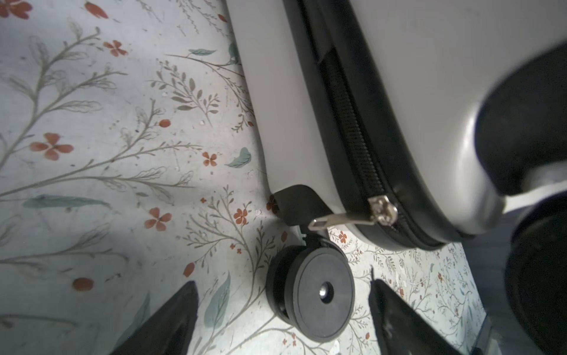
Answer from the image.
Assuming the small wheel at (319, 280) stays put, should the silver zip slider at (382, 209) be carried down or up in the picture to reach it? Answer in JSON.
Answer:
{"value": "down"}
Should the silver zip slider be moved right or left so that it lands in the horizontal middle of the photo? Answer in JSON.
Answer:
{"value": "left"}
quick check: gripper to the left of the small wheel? Answer in JSON.
Answer:
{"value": true}
Suppose the silver zip slider doesn't move. Would the small wheel have to travel farther from the camera or closer to the camera to reach it? Answer in JSON.
Answer:
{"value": "closer"}
